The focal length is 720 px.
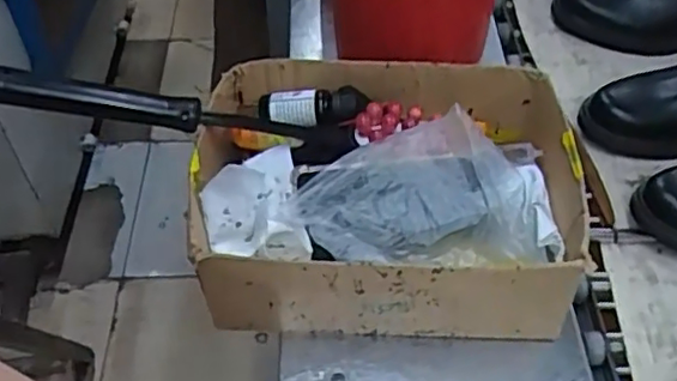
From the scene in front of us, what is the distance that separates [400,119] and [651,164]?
273mm

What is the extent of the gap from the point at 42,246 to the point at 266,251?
1.007 metres

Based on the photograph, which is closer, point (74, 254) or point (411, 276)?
point (411, 276)

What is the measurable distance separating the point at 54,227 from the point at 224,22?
510 mm

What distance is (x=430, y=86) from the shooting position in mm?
599

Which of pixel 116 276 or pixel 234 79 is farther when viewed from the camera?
pixel 116 276

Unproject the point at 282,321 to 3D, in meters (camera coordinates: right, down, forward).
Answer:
(-0.042, 0.097, 0.531)

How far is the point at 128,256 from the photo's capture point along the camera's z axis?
1443 mm

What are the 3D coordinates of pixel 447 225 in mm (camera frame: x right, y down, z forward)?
(78, 25, 511)

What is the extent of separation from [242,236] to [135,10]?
1565 millimetres

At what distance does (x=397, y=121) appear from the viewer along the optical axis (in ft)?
1.887

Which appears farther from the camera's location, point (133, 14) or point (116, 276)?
point (133, 14)

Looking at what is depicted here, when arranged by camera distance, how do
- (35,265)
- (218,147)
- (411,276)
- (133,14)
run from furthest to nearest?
(133,14) > (35,265) > (218,147) > (411,276)

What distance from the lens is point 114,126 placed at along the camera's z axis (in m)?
1.592

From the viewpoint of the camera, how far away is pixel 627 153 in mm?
695

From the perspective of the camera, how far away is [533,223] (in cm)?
53.8

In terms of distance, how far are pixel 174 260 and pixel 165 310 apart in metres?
0.102

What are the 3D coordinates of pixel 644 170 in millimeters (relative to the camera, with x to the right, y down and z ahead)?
(291, -19, 683)

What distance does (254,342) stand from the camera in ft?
4.465

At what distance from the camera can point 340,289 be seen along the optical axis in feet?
1.595

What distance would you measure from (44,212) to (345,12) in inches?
33.73

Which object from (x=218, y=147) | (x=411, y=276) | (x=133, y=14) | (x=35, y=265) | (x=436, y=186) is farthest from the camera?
(x=133, y=14)

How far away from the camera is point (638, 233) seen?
0.652m
